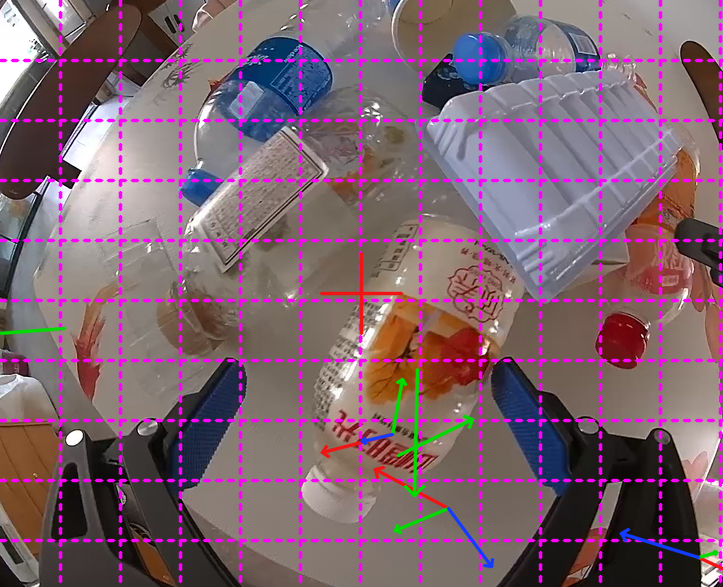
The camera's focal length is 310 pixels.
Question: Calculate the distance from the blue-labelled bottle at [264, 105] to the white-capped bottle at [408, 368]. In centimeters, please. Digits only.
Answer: 13.7

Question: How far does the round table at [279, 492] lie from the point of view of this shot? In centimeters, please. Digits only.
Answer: 13.8

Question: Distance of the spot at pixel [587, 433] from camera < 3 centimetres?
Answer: no

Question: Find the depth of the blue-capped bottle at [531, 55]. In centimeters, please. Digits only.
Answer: 10.7

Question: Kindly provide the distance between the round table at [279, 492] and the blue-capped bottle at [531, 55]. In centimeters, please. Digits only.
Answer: 27.5

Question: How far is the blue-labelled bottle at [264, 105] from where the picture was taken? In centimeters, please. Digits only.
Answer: 12.6

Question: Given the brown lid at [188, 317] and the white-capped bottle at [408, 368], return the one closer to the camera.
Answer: white-capped bottle

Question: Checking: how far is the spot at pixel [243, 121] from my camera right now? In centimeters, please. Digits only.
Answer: 12.7

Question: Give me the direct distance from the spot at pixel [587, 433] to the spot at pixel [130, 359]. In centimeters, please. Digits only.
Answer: 23.4

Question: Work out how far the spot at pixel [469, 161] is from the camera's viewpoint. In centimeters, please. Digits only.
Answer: 8.3

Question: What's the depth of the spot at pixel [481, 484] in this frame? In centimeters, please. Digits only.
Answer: 13.4

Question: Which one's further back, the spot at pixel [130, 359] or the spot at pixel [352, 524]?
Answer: spot at pixel [130, 359]

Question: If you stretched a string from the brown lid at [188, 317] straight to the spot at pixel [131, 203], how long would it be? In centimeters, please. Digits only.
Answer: 14.3

